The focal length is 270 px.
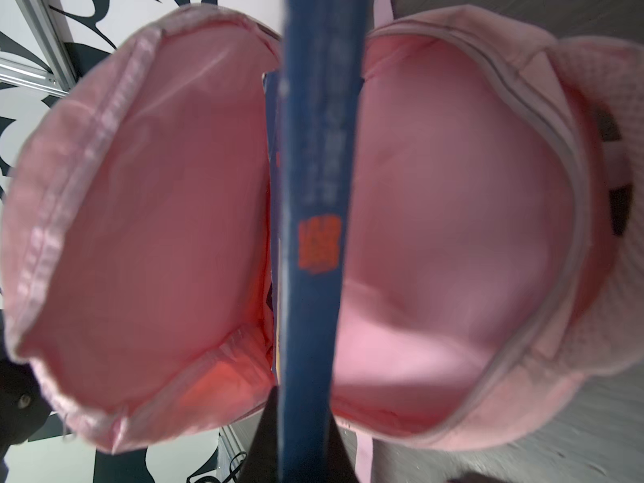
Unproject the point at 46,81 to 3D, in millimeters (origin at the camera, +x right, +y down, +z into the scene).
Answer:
(-604, -330, 544)

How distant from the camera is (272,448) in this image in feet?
0.201

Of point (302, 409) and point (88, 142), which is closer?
point (302, 409)

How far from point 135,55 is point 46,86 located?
2.466 feet

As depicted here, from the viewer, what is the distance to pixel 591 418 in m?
0.152

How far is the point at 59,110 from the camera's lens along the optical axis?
8.4cm

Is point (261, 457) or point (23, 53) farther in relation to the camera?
point (23, 53)

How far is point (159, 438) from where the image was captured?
127 millimetres

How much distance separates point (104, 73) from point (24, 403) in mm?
198

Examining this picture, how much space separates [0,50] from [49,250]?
77.1 centimetres

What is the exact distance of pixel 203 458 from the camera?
71.1cm

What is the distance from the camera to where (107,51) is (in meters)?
0.495

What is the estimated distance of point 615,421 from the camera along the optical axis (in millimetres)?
145

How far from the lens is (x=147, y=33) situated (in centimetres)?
9.4

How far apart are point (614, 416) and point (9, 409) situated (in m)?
0.337

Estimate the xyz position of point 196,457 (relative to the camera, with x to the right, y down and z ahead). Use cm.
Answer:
(-34.1, 54.7, 70.2)

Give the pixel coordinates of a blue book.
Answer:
(316, 167)

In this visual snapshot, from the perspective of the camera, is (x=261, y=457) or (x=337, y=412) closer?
(x=261, y=457)
